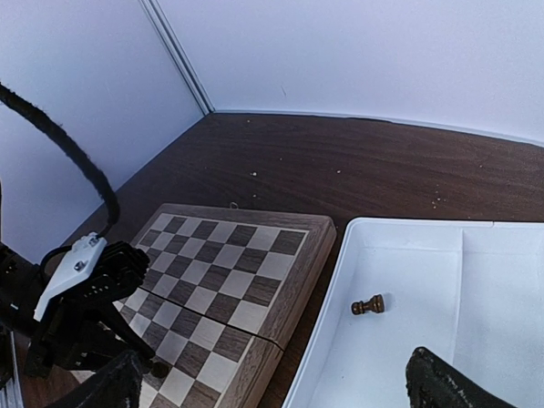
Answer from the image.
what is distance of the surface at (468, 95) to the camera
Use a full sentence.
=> In this image, the depth of the surface at (468, 95) is roughly 35.8cm.
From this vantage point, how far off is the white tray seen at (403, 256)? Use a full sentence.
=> The z-distance from the camera to the white tray seen at (403, 256) is 27.5cm.
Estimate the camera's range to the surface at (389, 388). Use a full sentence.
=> The distance from the camera to the surface at (389, 388) is 19.3cm.
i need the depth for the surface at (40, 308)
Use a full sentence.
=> The camera's distance to the surface at (40, 308) comes out to 16.1cm.
